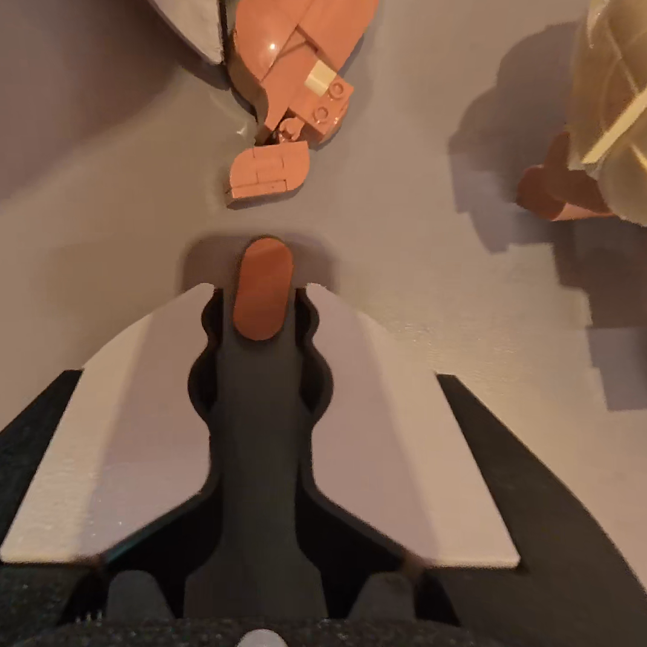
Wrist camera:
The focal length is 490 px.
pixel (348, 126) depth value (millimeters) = 158
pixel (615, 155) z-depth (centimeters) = 9.4
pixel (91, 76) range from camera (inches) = 6.3
